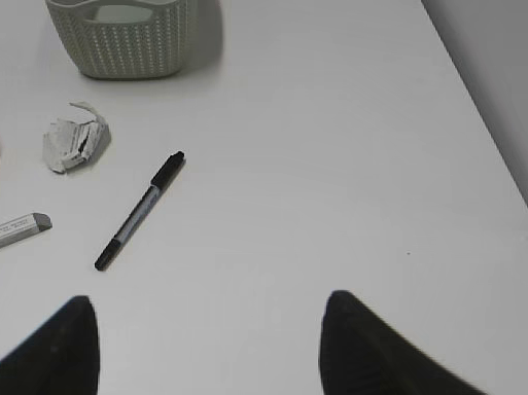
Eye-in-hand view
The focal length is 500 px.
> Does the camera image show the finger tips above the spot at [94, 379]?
yep
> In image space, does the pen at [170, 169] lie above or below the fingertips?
above
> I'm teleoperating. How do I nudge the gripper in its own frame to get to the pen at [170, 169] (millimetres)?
left by 32, down by 65 and forward by 332
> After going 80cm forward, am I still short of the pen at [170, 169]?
nope
